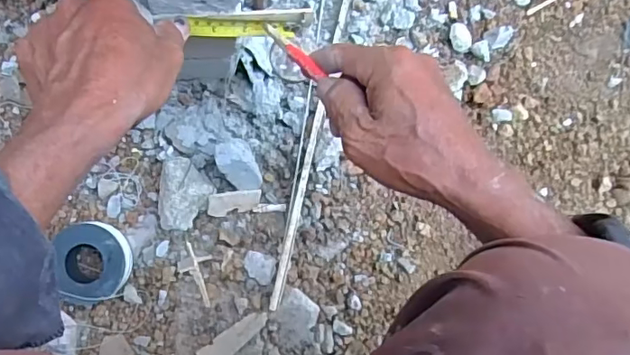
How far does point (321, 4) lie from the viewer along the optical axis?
1.962 feet

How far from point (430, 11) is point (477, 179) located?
0.355 meters

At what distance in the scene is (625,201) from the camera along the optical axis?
615mm

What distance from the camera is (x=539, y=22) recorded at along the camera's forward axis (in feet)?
2.066

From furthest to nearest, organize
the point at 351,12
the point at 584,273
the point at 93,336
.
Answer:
the point at 351,12 > the point at 93,336 > the point at 584,273

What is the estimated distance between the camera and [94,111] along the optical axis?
283 millimetres

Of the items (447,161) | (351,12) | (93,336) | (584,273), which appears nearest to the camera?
(584,273)

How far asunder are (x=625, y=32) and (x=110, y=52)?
56.1 centimetres

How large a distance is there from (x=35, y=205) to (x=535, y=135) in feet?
1.774

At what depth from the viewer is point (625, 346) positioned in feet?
0.628

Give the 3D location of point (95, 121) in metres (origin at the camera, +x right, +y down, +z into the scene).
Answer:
(-0.125, -0.032, 0.280)

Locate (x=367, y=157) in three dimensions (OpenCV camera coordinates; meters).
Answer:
(0.032, -0.012, 0.346)

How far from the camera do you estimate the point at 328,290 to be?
0.602 meters

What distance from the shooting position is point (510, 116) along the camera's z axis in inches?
24.48

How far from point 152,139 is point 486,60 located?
384mm

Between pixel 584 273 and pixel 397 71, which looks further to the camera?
pixel 397 71

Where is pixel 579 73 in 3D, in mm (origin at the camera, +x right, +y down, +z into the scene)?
(285, -113, 630)

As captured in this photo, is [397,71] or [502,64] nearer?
[397,71]

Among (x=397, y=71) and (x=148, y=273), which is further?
(x=148, y=273)

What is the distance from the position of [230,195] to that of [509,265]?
0.384m

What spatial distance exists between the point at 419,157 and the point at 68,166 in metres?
0.209

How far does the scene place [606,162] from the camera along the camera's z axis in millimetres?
627

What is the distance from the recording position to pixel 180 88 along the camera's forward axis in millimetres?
587
